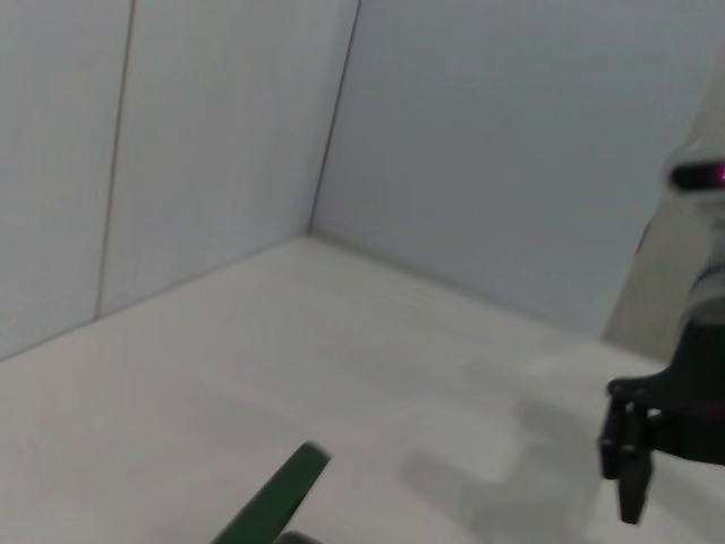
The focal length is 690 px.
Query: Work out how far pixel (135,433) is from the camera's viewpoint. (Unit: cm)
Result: 45.7 centimetres
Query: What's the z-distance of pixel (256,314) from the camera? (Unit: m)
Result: 0.653 metres
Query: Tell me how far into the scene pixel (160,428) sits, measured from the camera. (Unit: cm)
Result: 46.8 centimetres
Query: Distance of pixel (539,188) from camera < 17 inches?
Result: no
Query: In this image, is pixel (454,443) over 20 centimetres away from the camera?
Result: yes
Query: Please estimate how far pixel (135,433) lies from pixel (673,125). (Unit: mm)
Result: 604 millimetres
